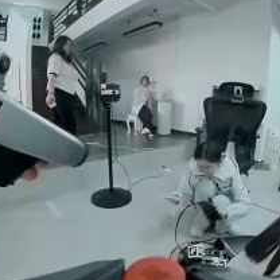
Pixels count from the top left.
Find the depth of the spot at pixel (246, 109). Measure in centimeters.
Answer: Close to 153.2 centimeters.
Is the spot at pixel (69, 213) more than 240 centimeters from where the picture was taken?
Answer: No.
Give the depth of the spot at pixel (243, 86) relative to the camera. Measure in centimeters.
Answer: Close to 148.9 centimeters.
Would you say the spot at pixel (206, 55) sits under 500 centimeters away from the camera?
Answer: Yes.
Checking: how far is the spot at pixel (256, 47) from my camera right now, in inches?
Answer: About 111.8 inches from the camera.
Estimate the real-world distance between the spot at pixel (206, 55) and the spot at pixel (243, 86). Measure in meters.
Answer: That's roughly 2.354 meters.
